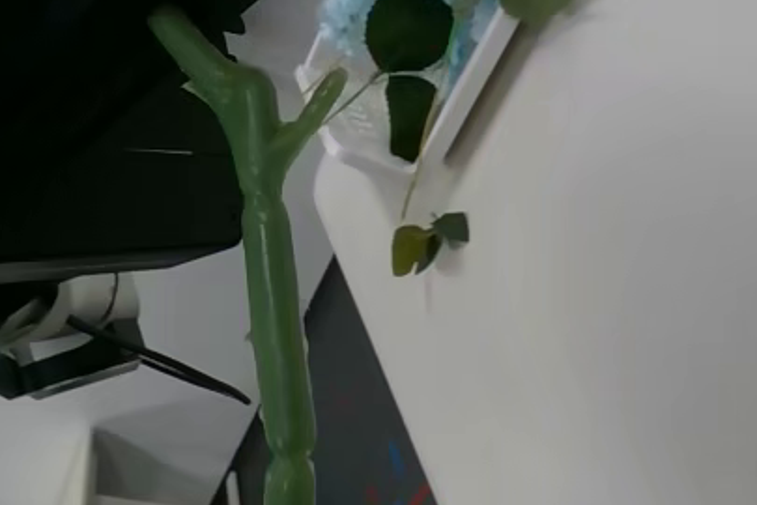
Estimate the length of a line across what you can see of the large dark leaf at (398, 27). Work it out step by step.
Real size ≈ 8.4 cm
Opposite edges: (367, 27), (451, 27)
Size in pixels = 451 - 367 = 84 px
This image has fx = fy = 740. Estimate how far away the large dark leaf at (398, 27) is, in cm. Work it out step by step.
Distance from the camera = focal length * real size / size in pixels = 740 * 8.4 / 84 = 74.0 cm
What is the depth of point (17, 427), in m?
3.097
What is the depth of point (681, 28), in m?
0.504
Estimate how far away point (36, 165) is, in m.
0.117
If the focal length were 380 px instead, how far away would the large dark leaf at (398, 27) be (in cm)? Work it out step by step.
Distance from the camera = focal length * real size / size in pixels = 380 * 8.4 / 84 = 38.0 cm
